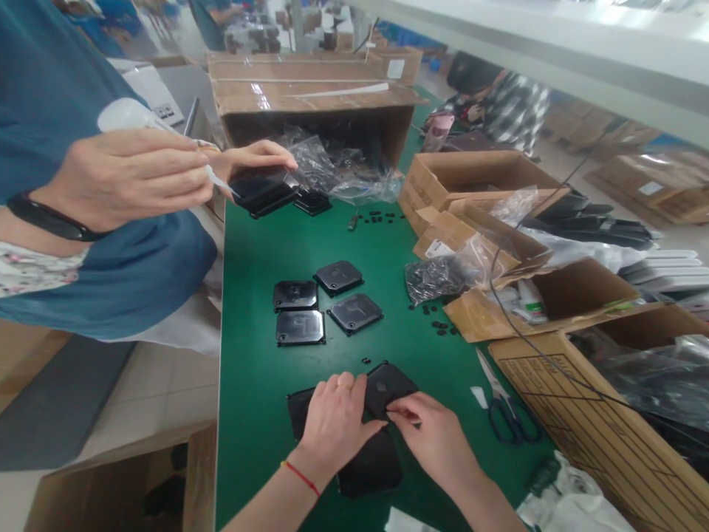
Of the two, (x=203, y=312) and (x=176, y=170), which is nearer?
(x=176, y=170)

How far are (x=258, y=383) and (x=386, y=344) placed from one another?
25.1 cm

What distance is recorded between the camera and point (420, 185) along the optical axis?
2.018 feet

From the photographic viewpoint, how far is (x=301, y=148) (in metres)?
0.706

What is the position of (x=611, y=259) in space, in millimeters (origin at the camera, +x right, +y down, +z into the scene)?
(506, -15, 490)

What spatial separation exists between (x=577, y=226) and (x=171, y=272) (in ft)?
3.324

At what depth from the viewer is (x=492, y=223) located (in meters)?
0.502

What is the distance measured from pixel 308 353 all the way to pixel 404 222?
1.757 feet

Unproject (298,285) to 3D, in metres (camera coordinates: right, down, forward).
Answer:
(-0.123, 0.058, 0.500)

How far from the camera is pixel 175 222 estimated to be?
16.24 inches

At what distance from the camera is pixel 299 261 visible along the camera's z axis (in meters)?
0.588

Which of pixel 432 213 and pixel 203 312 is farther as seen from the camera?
pixel 203 312

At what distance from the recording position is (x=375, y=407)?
14.56 inches

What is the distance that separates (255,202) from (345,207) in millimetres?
465

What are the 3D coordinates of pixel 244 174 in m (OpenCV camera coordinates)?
(-0.150, -0.165, 0.316)

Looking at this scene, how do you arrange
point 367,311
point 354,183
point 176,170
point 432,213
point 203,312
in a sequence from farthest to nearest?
point 354,183, point 203,312, point 432,213, point 367,311, point 176,170

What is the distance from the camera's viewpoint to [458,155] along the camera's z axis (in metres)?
0.671

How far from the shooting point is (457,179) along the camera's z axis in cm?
73.1

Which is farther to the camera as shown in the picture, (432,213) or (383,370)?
(432,213)

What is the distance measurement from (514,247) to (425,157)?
0.390 m

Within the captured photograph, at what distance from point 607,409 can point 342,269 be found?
1.522ft

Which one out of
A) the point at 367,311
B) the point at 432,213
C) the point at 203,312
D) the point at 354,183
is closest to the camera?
the point at 367,311

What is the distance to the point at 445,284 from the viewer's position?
1.595 ft
